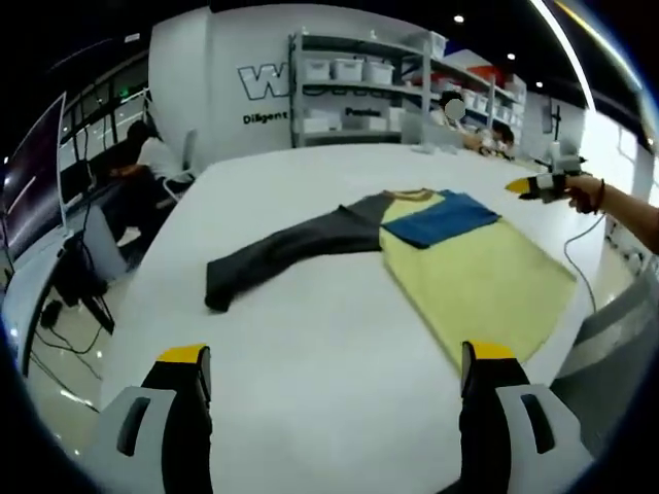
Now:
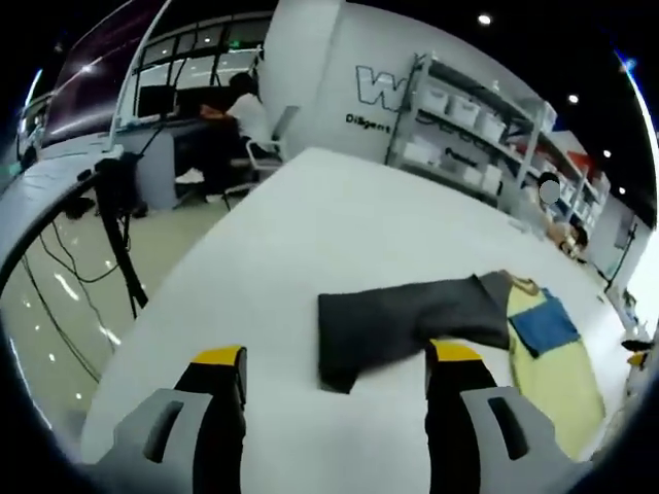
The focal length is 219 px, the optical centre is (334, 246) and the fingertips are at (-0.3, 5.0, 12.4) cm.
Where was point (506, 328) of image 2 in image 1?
[376, 234]
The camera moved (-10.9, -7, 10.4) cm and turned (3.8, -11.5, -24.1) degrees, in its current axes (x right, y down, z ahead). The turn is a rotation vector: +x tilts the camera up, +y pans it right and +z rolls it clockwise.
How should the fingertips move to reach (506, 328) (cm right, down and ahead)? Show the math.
Same point in image 1: (376, 234)
Lens distortion: too large to triangulate
Depth ≈ 21.9 cm
Right of the camera ≈ 24.0 cm
Down from the camera ≈ 11.5 cm
Offset = (right, down, depth) - fingertips = (24.0, 11.5, 21.9) - (-0.3, 5.0, 12.4) = (24.3, 6.5, 9.5) cm
Would closing now pinch that exact spot? no
